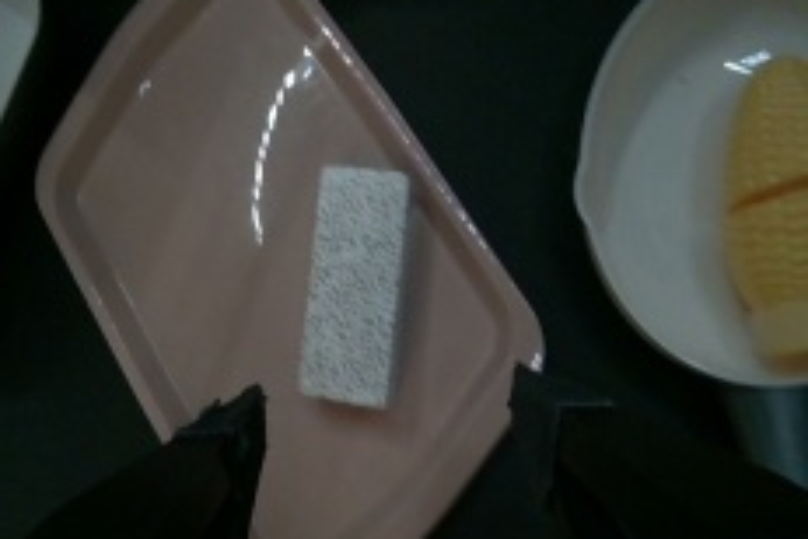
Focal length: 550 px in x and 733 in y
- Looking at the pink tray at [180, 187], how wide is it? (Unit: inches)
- around 6.0 inches
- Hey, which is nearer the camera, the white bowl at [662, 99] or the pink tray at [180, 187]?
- the white bowl
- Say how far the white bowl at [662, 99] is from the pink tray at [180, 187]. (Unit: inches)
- around 8.4 inches
